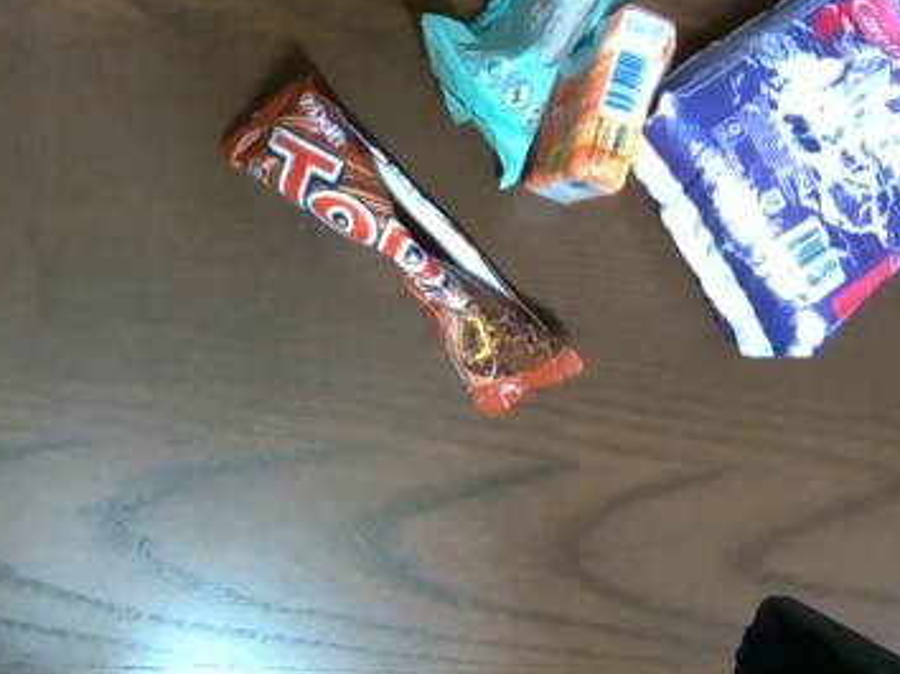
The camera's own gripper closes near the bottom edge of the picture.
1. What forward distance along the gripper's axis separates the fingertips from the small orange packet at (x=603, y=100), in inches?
About 10.6 in.
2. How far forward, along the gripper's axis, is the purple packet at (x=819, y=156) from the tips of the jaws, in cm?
About 26.4 cm.
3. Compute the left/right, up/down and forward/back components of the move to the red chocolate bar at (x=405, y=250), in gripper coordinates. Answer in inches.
1.1 in to the right, 1.7 in down and 10.2 in forward.
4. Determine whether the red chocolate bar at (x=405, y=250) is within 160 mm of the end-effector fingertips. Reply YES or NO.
NO.
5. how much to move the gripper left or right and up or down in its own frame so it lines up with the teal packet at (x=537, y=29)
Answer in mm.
80 mm to the right and 42 mm up.
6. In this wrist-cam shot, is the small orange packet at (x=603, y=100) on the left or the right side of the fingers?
Right.
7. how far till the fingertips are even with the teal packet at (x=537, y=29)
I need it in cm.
About 29.0 cm.
